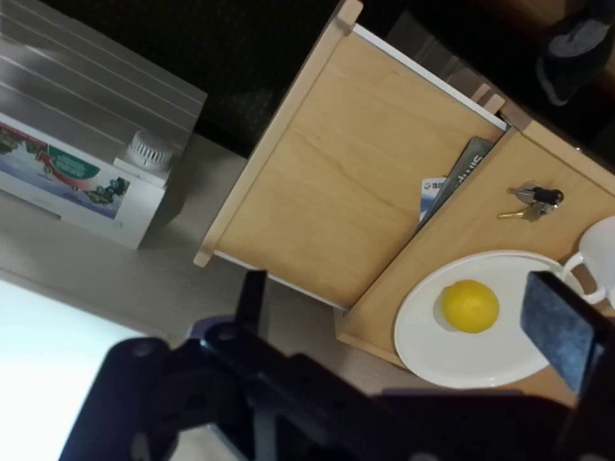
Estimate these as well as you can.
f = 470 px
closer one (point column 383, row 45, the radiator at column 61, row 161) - Point column 383, row 45
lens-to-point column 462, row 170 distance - 59 cm
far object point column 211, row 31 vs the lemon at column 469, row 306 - Point column 211, row 31
